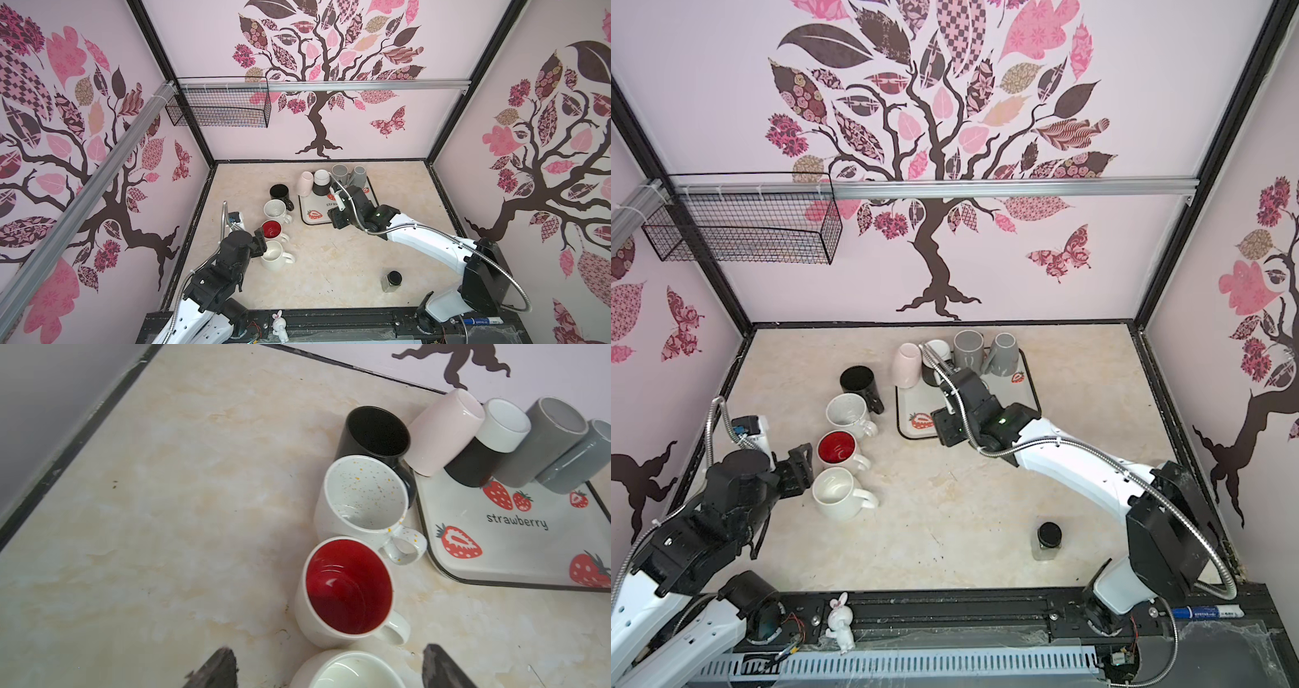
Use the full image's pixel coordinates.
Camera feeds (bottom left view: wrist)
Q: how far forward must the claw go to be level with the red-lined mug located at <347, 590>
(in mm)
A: roughly 179 millimeters
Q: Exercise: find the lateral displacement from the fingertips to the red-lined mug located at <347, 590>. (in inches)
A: 1.1 inches to the right
